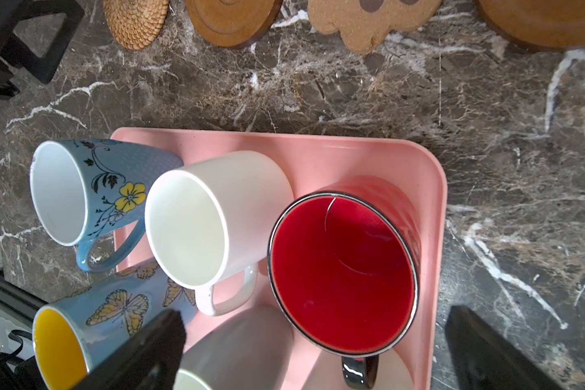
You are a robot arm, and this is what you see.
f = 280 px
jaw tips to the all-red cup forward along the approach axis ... 12.0 cm.
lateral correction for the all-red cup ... Right by 2.7 cm.
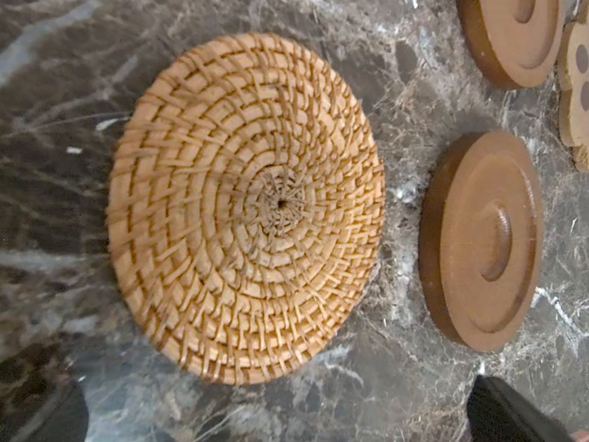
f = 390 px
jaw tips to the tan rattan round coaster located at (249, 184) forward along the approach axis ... 4.9 cm.
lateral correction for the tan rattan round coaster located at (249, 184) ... Left by 0.8 cm.
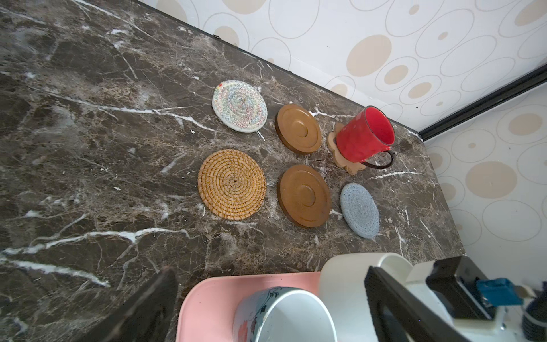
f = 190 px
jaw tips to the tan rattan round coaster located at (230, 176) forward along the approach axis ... 20.1 cm.
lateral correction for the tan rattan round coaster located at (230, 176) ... Left by 5.9 cm.
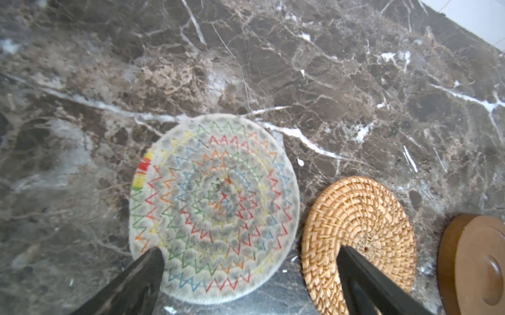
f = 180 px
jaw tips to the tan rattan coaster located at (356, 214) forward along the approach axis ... 4.2 cm.
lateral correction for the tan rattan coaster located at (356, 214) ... Right by 8.4 cm.
